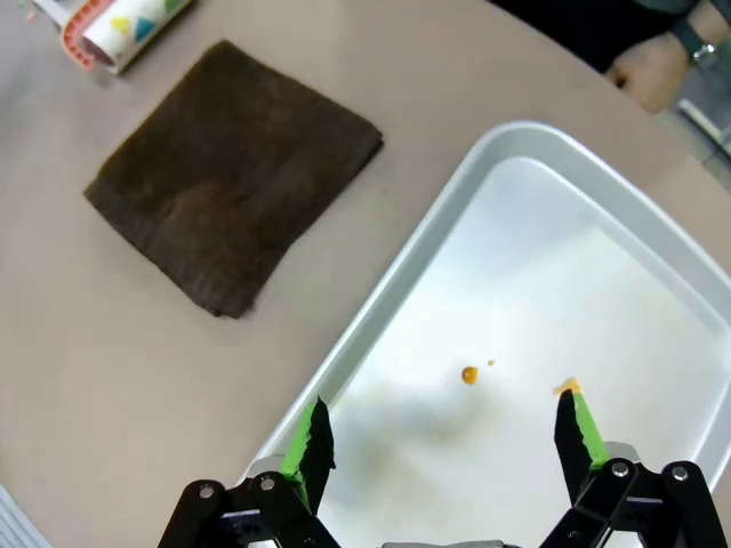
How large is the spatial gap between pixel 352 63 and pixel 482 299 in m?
0.19

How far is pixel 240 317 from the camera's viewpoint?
249mm

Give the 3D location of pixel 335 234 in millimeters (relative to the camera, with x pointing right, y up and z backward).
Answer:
(-15, 32, -256)

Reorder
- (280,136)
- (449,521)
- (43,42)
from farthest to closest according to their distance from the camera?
(43,42) → (280,136) → (449,521)

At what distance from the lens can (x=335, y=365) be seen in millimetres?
223

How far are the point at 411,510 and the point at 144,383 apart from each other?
18.8 cm

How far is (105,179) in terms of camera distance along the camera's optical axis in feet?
0.82

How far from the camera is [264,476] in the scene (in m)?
0.09

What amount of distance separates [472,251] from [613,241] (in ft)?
0.35

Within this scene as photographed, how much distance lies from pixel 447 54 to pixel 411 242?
0.16 m

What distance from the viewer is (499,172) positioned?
0.26 m

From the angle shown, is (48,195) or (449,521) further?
(48,195)

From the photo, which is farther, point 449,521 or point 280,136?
point 280,136

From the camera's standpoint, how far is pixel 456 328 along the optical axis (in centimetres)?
24.5

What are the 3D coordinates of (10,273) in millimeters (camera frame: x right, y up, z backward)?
(-288, 11, -258)

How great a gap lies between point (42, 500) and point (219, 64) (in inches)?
14.53

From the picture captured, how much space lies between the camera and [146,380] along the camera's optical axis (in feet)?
0.80

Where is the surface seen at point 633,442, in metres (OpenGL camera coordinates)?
(0.189, -0.107, -0.230)

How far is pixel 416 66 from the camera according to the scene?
275 millimetres

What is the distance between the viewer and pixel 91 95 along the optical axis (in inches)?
11.08

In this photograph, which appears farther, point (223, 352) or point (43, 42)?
point (43, 42)

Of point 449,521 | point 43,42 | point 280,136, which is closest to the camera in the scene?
point 449,521

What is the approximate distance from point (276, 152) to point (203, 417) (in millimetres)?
174
